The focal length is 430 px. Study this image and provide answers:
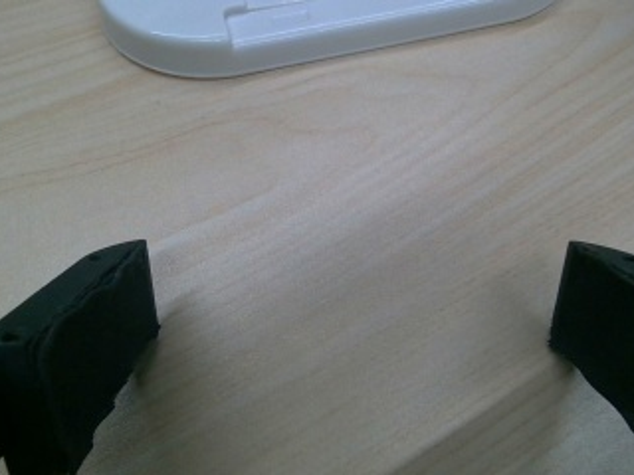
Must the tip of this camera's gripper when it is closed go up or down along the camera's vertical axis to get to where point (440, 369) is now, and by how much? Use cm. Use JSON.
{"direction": "down", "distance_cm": 2.2}

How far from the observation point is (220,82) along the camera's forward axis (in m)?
0.134

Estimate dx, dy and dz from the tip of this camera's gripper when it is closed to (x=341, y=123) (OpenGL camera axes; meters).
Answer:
(-0.002, 0.041, -0.013)

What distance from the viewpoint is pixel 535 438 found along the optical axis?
3.48 inches

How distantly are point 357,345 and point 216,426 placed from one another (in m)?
0.035

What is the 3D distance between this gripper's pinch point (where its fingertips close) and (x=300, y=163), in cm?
3.2

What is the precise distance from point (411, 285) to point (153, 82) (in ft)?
0.329

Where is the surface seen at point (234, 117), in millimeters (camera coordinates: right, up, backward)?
(-24, 36, -128)

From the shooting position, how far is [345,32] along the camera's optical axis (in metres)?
0.133

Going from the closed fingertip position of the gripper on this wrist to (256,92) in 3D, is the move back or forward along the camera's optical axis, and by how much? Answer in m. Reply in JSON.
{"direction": "forward", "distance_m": 0.019}

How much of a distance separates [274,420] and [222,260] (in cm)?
4.0

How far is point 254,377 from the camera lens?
9.4cm

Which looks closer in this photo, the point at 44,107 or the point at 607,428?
the point at 607,428

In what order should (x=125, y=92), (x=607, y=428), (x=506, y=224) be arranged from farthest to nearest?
1. (x=125, y=92)
2. (x=506, y=224)
3. (x=607, y=428)

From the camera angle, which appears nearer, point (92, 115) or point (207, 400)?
point (207, 400)

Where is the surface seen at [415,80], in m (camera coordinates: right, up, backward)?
(0.031, 0.049, -0.135)

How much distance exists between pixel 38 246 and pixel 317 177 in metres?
0.074

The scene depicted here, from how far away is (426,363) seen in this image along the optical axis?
0.313 ft

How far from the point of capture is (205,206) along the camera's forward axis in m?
0.114

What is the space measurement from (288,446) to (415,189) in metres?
0.071

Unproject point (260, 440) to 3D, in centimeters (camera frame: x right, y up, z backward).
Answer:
(-1.2, -4.2, -8.9)

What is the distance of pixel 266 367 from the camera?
0.095m

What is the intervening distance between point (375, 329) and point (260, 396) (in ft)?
0.097

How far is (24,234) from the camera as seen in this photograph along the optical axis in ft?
0.363

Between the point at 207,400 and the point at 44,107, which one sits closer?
the point at 207,400

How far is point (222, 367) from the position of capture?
9.5 cm

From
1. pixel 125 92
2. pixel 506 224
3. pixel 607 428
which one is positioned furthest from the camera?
pixel 125 92
